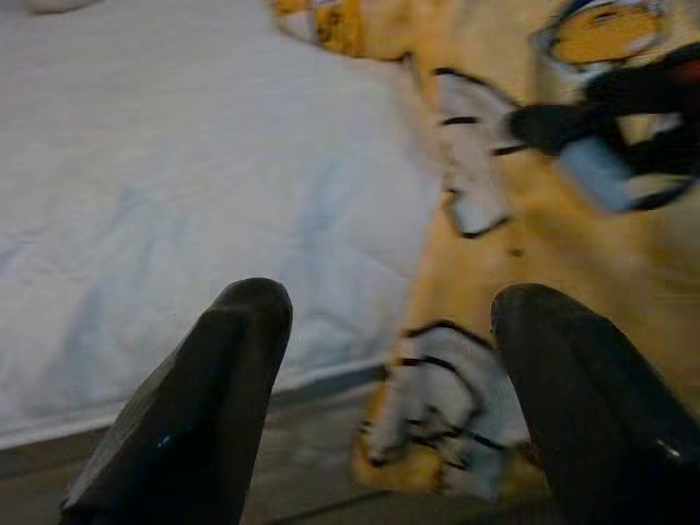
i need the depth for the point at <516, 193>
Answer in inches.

12.8 inches.

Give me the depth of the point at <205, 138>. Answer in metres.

0.478 metres.

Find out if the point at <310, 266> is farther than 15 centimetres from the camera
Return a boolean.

True

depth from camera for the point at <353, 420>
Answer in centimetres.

35.8 centimetres.

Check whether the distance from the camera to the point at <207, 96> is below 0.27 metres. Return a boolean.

False

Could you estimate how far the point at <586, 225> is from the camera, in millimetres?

299 millimetres.

